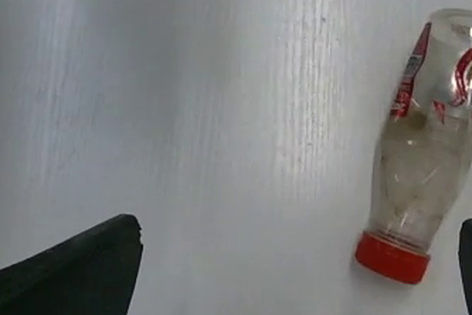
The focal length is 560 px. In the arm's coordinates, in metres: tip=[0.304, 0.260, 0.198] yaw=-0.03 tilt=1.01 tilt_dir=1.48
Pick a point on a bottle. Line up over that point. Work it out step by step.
Bottle: at (465, 58)
Spot straight below the gripper: (280, 230)
Gap right in the image ≈ 0.091 m
Gap up in the image ≈ 0.087 m
Image right, in the arm's axes = (cos(yaw), sin(yaw)) = (cos(-0.03), sin(-0.03)) = (1.000, -0.030)
Image up, in the arm's axes = (-sin(yaw), cos(yaw)) = (0.030, 1.000)
Move = gap right * image right + gap up * image up = 0.091 * (1.000, -0.030) + 0.087 * (0.030, 1.000) = (0.094, 0.084) m
Goal = tip + move = (0.304, 0.260) + (0.094, 0.084) = (0.398, 0.344) m
Distance to move = sqrt(0.094^2 + 0.084^2) = 0.126 m
Lined up before the move (within 0.02 m)? 0.126 >= 0.02, so no
